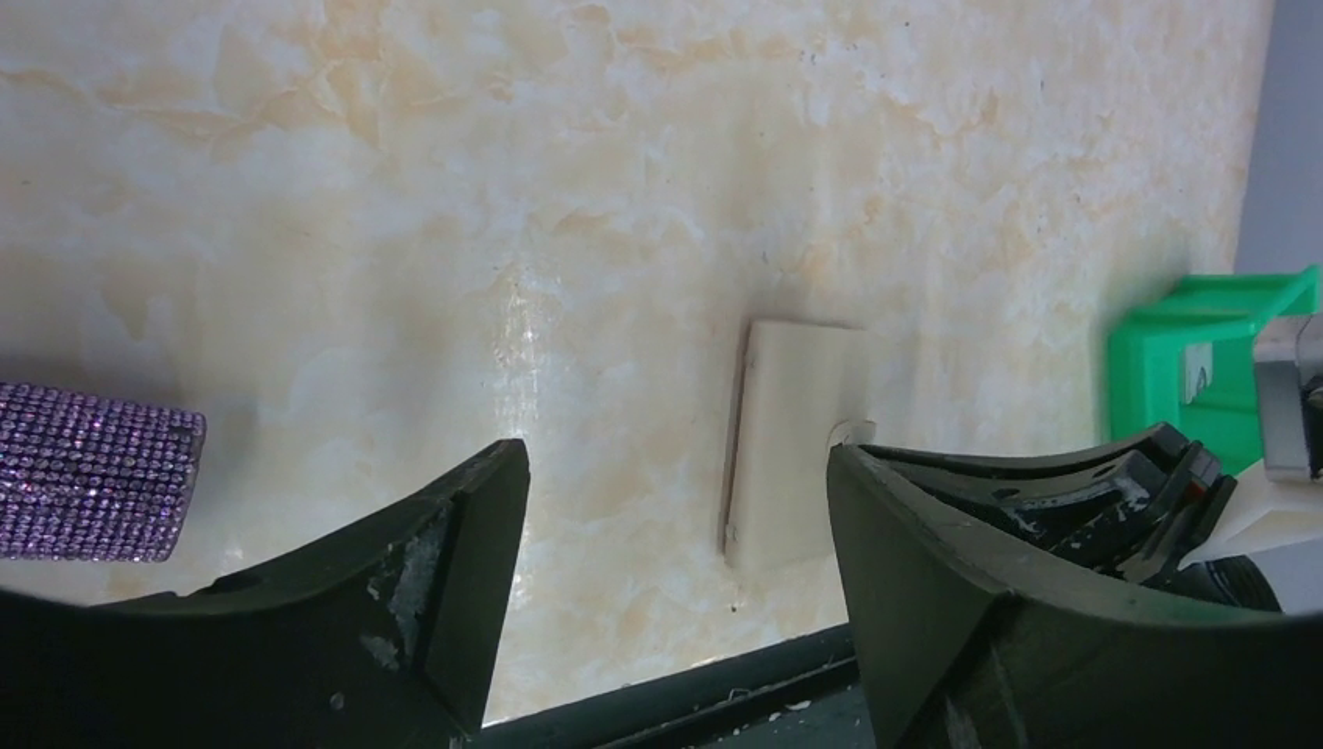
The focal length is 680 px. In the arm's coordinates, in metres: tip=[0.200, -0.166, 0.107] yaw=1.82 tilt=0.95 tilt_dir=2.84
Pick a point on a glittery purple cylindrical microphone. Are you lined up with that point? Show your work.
Glittery purple cylindrical microphone: at (99, 453)
Where the gripper would land, going straight down: (505, 408)
Gap right in the picture ~ -0.103 m
Gap up in the picture ~ 0.002 m
Picture right, in the arm's axes = (cos(yaw), sin(yaw)) = (cos(1.82), sin(1.82)) = (-0.247, 0.969)
Picture up, in the arm's axes = (-sin(yaw), cos(yaw)) = (-0.969, -0.247)
Move = gap right * picture right + gap up * picture up = -0.103 * (-0.247, 0.969) + 0.002 * (-0.969, -0.247) = (0.024, -0.100) m
Target = tip + move = (0.200, -0.166) + (0.024, -0.100) = (0.224, -0.266) m
Length of the move = sqrt(0.024**2 + (-0.100)**2) = 0.103 m
Lined up (within 0.02 m)? 0.103 >= 0.02, so no
